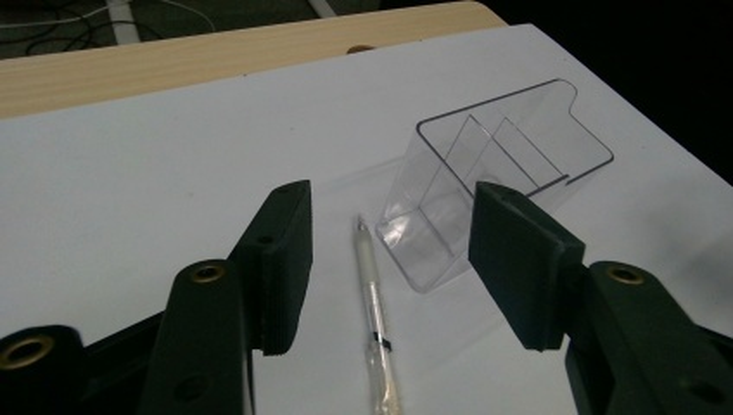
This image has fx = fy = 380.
What distance is the spot at x=439, y=92 from the camera at? Roughly is fine.
=> About 38 centimeters from the camera.
Which is nearer in depth, the spot at x=356, y=23 or the spot at x=434, y=383?
=> The spot at x=434, y=383 is closer.
How far from the pen at x=374, y=310 is the spot at x=356, y=23? Roughly is fine.
=> roughly 37 centimeters
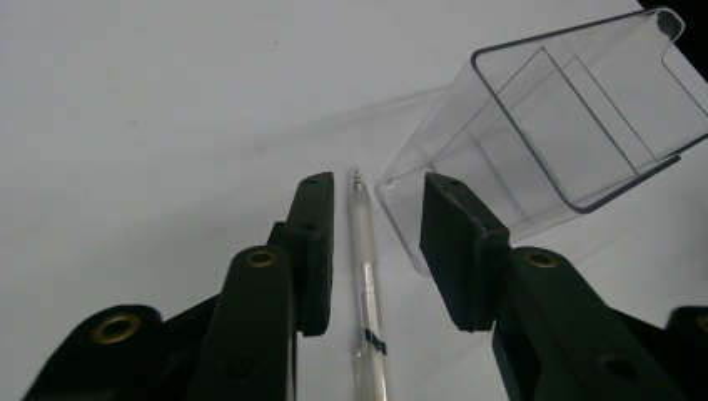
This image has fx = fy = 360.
What distance is the organiser box at x=553, y=126 from the camera at? Roughly is fine.
=> About 21 centimeters from the camera.
Which is nearer in depth, the spot at x=662, y=224 or the spot at x=87, y=152?
=> The spot at x=87, y=152 is closer.
How far from the pen at x=368, y=276 is the spot at x=45, y=301? Roughly is fine.
=> roughly 14 centimeters
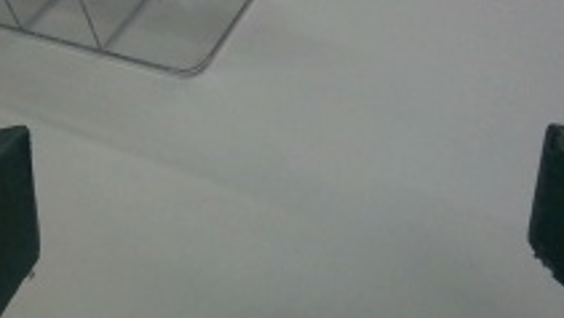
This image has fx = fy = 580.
What distance is the spot at x=287, y=92 from the camera at? Roughly is fine.
=> About 20 centimeters from the camera.
Which is nearer in depth, the spot at x=287, y=49 or the spot at x=517, y=236?
=> The spot at x=517, y=236 is closer.
How far from the spot at x=394, y=185 is the spot at x=343, y=297? Roughly is fine.
=> roughly 4 centimeters
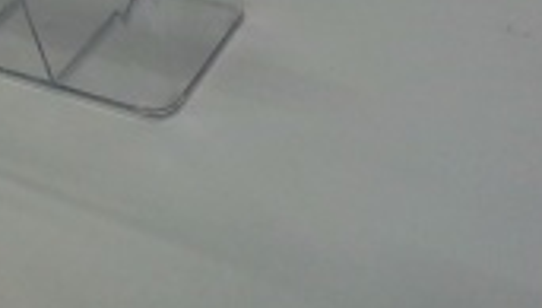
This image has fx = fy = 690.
What distance is the spot at x=236, y=11 from the camera at? Roughly is fine.
=> About 24 centimeters from the camera.
How far from the spot at x=461, y=141 is the spot at x=353, y=258? Roughly is fine.
=> roughly 5 centimeters
